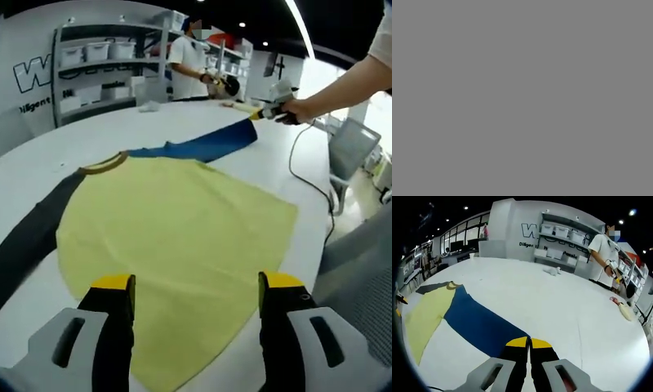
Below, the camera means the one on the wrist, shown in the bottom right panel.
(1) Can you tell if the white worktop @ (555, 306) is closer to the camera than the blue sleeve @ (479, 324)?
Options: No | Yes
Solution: No
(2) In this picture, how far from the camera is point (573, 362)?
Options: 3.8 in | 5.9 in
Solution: 5.9 in
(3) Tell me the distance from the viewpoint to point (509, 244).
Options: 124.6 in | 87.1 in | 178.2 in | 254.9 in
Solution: 87.1 in
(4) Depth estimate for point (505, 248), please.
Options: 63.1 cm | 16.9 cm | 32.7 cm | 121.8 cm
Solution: 121.8 cm
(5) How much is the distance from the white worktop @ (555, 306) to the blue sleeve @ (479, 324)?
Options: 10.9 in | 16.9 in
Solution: 10.9 in
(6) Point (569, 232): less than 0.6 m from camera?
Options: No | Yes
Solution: No
